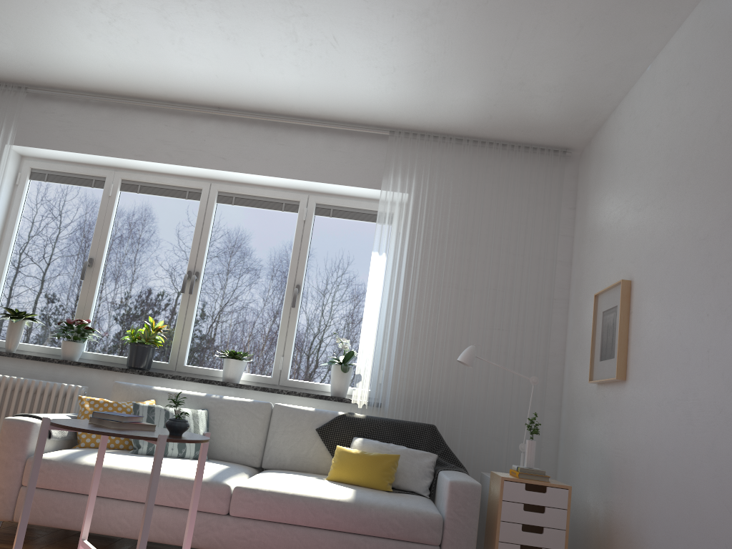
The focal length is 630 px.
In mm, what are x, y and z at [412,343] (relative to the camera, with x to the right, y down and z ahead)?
(319, 394, 4314)

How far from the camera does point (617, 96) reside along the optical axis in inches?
150

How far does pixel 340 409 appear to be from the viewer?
4.31 metres

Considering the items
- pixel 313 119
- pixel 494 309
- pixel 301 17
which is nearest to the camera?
pixel 301 17

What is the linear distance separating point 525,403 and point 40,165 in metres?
4.04

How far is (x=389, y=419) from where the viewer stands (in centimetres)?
399

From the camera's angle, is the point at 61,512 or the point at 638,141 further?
the point at 638,141

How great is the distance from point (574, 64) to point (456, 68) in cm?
66

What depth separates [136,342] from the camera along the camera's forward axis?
4403 millimetres

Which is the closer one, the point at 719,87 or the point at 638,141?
the point at 719,87

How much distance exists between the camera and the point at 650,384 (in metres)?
2.93

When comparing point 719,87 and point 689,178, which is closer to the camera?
point 719,87

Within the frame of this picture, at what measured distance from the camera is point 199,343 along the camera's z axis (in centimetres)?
467

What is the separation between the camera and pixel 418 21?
3345 millimetres

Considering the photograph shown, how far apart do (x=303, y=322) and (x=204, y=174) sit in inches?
53.1

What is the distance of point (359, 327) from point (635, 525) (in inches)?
91.6

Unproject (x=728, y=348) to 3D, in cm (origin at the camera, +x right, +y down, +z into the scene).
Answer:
(132, 23, 230)

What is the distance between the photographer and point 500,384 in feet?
13.9

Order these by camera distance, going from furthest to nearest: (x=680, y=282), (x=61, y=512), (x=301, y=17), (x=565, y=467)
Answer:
(x=565, y=467), (x=301, y=17), (x=61, y=512), (x=680, y=282)

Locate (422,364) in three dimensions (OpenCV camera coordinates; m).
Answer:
(0.38, 0.53, 4.27)

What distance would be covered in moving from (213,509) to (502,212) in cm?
272

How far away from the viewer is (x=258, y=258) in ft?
15.7

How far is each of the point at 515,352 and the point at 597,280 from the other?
76 cm
